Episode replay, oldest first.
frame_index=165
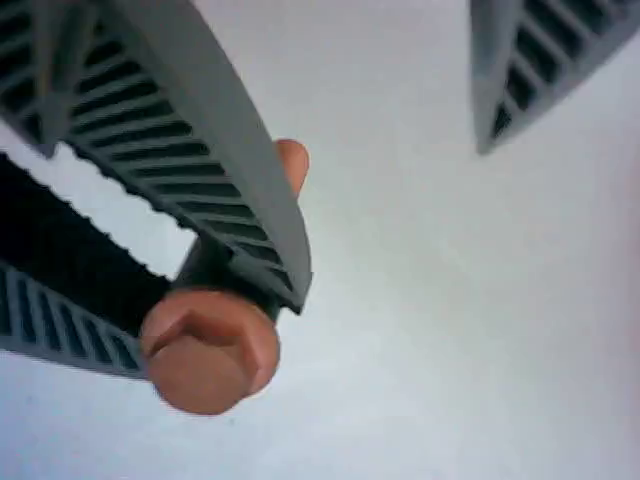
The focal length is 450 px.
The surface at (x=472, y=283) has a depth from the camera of 24.8 cm.
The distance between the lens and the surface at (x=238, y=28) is 23.6 cm.
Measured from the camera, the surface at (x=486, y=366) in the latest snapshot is 24.6 cm away.
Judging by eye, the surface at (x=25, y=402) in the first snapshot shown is 20.4 cm from the camera.
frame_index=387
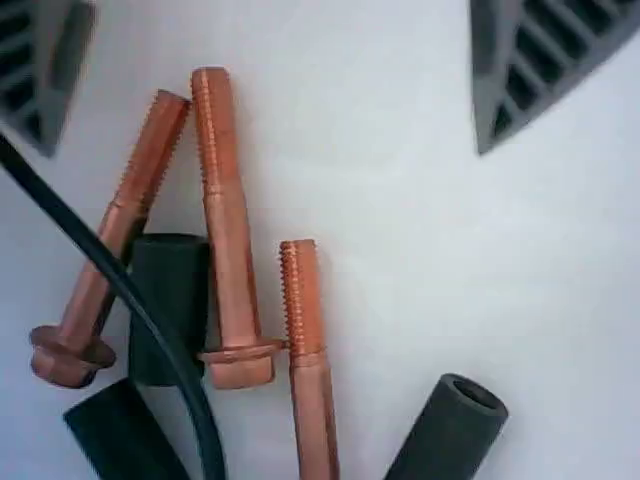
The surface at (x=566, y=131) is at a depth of 14.9 cm.
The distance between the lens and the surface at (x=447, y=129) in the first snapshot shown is 25.2 cm.
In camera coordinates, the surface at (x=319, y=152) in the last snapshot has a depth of 14.7 cm.
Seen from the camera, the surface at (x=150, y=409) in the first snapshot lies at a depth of 21.3 cm.
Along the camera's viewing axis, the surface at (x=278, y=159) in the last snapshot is 14.6 cm out.
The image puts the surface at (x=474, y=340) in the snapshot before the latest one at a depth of 24.6 cm.
